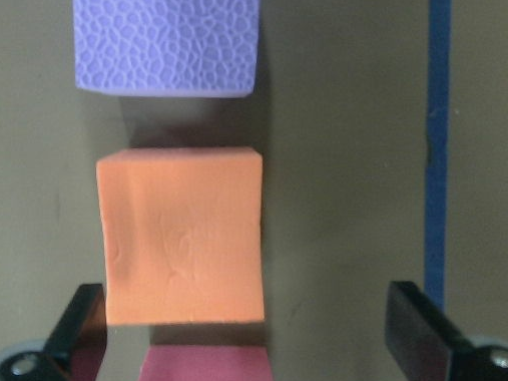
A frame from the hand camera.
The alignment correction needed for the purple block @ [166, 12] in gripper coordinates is 2.6 centimeters left and 9.3 centimeters up.
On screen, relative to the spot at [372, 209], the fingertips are lower.
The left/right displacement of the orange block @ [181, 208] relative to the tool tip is 2.2 centimeters left.
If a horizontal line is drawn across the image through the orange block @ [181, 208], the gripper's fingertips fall below it.
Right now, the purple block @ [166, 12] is 9.7 centimeters from the gripper tips.
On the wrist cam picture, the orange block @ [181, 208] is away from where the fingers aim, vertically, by 2.8 centimeters up.
